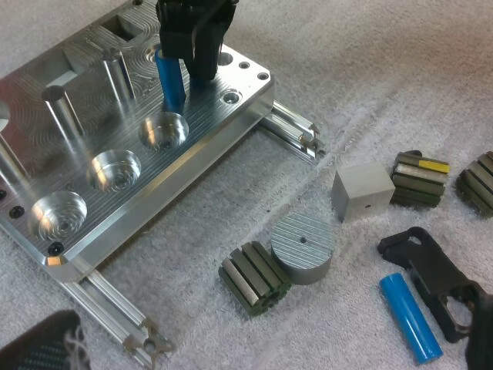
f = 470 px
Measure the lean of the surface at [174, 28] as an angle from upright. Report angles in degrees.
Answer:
47
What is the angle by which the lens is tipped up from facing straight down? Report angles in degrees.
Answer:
35
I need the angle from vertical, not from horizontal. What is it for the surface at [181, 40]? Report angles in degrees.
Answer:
4
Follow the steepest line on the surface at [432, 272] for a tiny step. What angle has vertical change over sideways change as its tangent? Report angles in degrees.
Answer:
6
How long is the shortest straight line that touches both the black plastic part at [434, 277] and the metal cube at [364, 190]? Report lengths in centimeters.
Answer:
2
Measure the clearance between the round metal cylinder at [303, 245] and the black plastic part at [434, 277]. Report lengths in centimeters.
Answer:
4
